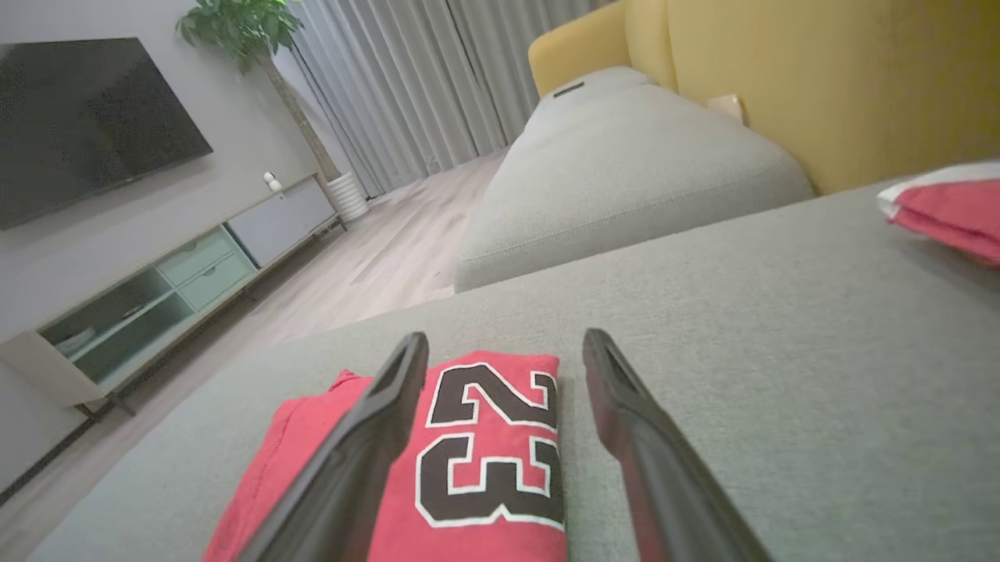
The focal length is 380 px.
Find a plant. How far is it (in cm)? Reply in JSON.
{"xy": [248, 26], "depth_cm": 266.3}
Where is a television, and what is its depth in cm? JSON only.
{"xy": [98, 127], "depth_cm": 187.0}
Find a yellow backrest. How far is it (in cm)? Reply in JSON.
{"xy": [862, 76], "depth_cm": 40.2}
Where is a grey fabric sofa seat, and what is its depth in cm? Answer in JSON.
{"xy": [630, 168], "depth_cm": 61.6}
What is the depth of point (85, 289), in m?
1.80
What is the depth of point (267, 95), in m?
3.11
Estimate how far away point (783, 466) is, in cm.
16.1
